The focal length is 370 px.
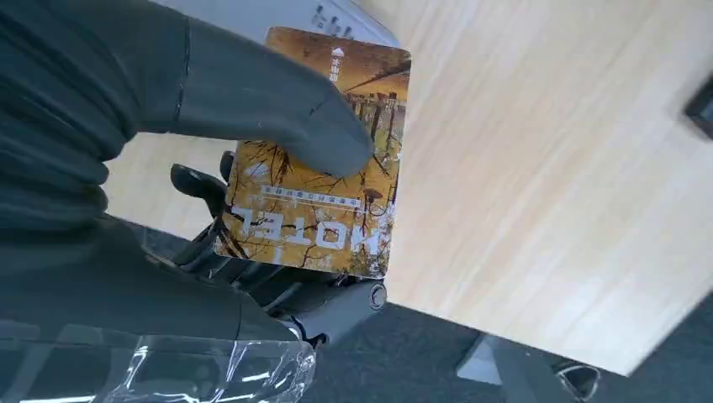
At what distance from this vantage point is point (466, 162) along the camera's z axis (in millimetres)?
252

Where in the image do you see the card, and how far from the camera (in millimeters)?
(324, 214), 116 millimeters

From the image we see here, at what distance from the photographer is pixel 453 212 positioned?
267mm

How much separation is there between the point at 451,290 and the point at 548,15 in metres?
0.207

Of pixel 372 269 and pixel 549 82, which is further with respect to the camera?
pixel 549 82

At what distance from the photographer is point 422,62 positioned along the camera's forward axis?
8.48 inches

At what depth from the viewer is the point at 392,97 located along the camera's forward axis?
0.399 ft

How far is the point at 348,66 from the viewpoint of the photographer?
0.397 feet

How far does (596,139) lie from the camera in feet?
0.895

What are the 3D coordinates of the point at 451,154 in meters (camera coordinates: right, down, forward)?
(0.063, -0.034, 0.246)

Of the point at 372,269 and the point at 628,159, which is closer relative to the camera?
the point at 372,269

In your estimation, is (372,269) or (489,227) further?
(489,227)

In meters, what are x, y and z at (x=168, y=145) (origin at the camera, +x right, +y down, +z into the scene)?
(-0.103, -0.032, 0.198)

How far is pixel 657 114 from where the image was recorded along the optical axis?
0.278m

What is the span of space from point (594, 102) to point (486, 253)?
0.441ft

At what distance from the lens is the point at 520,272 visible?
31.1 centimetres

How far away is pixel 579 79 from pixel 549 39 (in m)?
0.040

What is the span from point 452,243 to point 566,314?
0.167 meters
